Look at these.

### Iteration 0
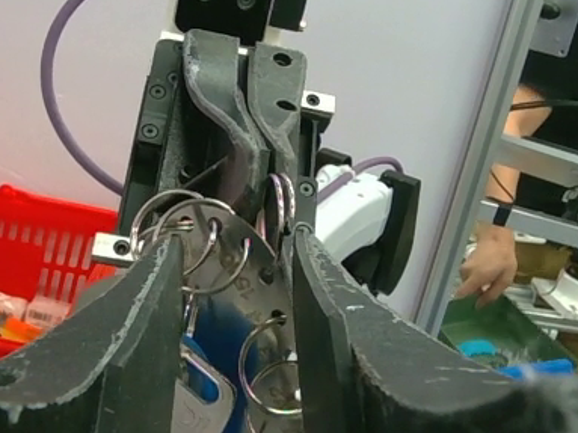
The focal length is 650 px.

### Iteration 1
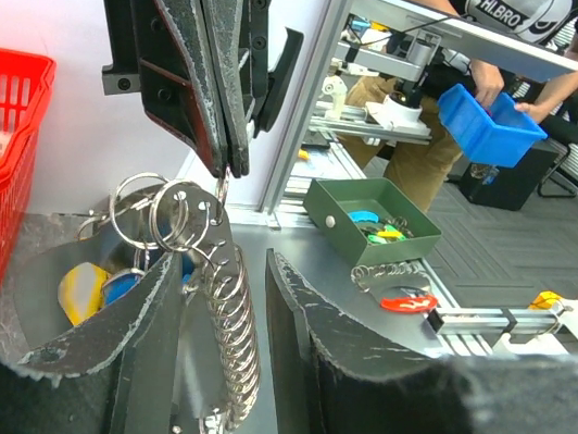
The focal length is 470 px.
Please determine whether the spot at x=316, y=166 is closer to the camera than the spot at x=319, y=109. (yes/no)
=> Yes.
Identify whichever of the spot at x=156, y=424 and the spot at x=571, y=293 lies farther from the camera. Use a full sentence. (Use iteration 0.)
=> Out of the spot at x=156, y=424 and the spot at x=571, y=293, the one further from the camera is the spot at x=571, y=293.
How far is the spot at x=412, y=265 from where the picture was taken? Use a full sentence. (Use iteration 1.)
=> The camera is separated from the spot at x=412, y=265 by 35.8 inches.
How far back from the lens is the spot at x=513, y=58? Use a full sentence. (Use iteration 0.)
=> The spot at x=513, y=58 has a depth from the camera of 29.7 inches.
